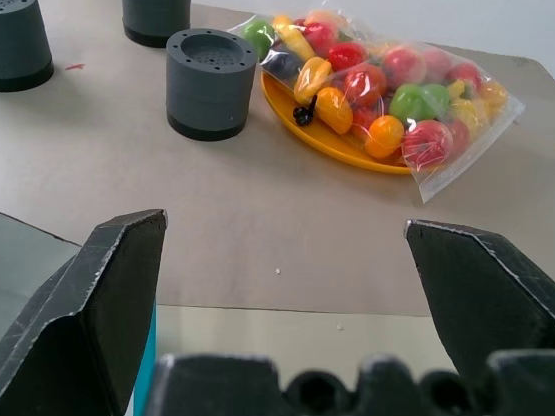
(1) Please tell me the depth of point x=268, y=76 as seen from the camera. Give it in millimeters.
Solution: about 407 mm
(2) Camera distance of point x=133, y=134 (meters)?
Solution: about 0.332 m
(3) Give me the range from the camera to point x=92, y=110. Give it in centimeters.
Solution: about 34.3 cm
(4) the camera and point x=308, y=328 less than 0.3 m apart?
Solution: yes
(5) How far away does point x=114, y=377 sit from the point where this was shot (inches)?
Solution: about 2.5 in
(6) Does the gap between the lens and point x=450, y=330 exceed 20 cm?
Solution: no
